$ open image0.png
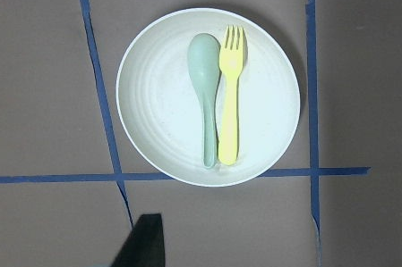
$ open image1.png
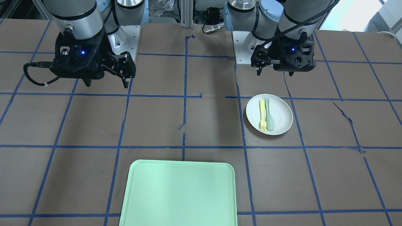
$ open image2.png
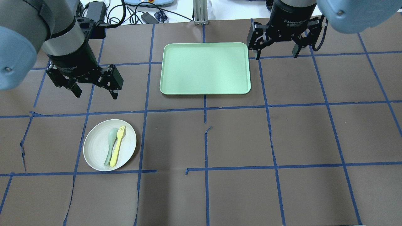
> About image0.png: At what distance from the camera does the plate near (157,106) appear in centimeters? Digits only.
48.1
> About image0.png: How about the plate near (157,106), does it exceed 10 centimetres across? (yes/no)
yes
